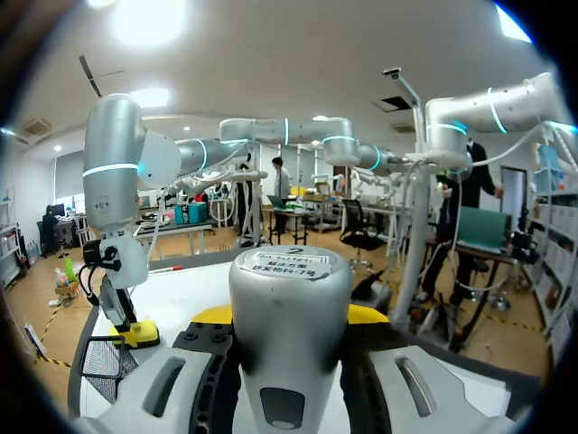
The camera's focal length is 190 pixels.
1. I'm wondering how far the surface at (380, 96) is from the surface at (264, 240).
293 cm
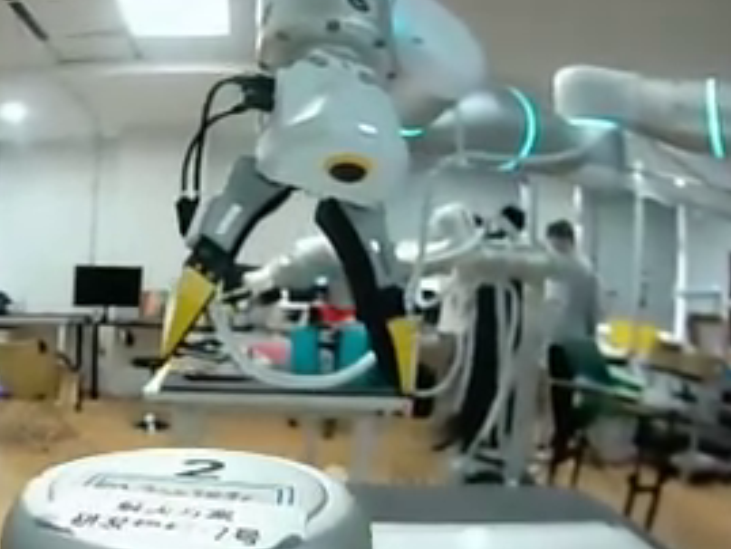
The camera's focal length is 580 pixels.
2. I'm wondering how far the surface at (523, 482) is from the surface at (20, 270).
453 cm
